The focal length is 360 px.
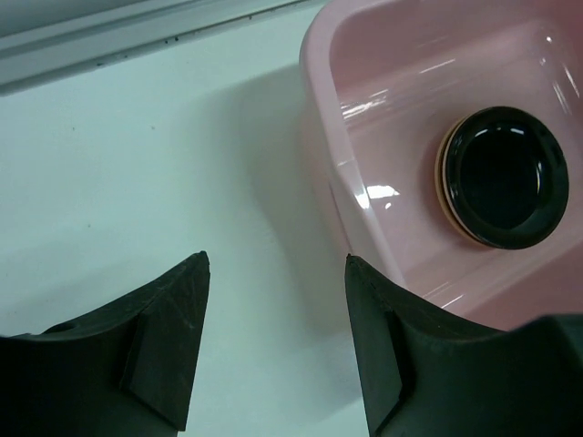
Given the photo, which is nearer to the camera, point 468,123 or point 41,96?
point 41,96

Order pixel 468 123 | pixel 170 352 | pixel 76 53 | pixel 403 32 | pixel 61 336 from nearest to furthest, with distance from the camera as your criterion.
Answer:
pixel 61 336 < pixel 170 352 < pixel 403 32 < pixel 76 53 < pixel 468 123

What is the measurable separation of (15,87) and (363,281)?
352 mm

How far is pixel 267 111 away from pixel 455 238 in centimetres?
24.2

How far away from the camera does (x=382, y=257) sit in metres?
0.217

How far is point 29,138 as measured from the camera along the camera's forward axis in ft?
0.999

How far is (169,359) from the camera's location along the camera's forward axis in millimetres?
100

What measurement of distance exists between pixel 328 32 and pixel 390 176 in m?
0.190

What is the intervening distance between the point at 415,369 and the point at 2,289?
1.155 ft

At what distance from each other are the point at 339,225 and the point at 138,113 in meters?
0.215

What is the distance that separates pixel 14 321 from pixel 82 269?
6.6 centimetres

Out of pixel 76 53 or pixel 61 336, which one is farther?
pixel 76 53

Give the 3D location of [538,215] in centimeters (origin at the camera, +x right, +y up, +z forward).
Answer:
(25.8, 0.4, 37.4)

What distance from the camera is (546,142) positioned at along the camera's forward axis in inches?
14.94

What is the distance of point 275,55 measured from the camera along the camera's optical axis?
0.356 meters

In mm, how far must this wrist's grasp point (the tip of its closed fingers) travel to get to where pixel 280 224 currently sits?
200

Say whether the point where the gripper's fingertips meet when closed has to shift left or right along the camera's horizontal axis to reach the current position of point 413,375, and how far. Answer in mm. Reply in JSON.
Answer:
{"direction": "right", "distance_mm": 30}

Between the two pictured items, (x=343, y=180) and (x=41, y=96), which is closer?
(x=343, y=180)

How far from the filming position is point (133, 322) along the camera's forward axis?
7.8cm

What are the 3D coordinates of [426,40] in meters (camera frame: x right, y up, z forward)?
(0.130, 0.176, 0.349)

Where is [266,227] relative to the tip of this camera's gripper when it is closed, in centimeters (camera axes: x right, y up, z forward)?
(-2.1, 1.1, 19.6)

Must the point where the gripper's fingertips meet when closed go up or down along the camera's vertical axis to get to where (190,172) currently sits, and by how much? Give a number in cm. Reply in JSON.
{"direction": "up", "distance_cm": 6.2}

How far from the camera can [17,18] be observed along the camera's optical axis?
0.304 m

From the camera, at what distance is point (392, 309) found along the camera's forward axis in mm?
87

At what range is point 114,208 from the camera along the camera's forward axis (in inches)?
12.46

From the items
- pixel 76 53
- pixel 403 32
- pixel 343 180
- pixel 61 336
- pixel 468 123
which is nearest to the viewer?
pixel 61 336

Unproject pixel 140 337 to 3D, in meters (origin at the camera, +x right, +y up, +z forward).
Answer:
(-0.035, -0.027, 0.080)
